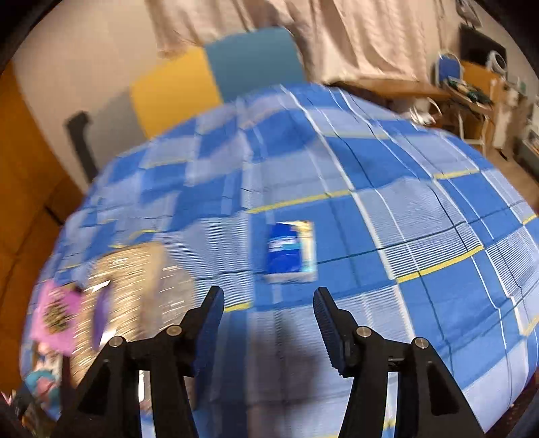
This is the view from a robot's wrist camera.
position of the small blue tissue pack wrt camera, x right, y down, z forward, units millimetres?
(27, 7, 242)
